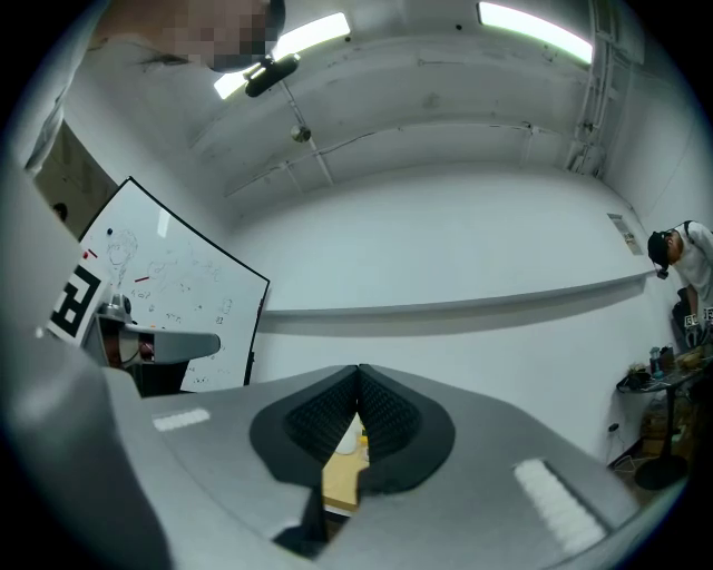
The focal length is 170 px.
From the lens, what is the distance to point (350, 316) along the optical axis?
3.718 ft

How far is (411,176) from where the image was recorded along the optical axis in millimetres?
1490

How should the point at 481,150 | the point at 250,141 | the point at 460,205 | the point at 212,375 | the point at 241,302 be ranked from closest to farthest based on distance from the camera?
the point at 212,375 → the point at 241,302 → the point at 460,205 → the point at 481,150 → the point at 250,141

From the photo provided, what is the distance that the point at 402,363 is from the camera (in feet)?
2.946

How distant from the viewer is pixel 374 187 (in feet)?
5.082

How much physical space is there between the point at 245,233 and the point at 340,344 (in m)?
1.942

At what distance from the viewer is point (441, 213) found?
1.149 metres

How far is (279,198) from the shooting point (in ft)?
6.712

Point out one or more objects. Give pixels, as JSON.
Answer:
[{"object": "vase", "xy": [350, 439]}]

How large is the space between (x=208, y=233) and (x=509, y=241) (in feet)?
10.334

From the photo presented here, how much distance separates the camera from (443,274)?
0.923m

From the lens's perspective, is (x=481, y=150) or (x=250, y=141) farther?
(x=250, y=141)

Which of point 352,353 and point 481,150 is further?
point 481,150

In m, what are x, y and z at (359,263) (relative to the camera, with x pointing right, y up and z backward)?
(0.007, 0.127, -1.137)

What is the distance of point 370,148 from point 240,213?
2.154 metres

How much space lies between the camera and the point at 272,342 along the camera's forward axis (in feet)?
3.958

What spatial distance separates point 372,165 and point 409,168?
1.316 ft

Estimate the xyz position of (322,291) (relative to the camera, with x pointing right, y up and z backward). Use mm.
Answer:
(-239, -61, -1110)
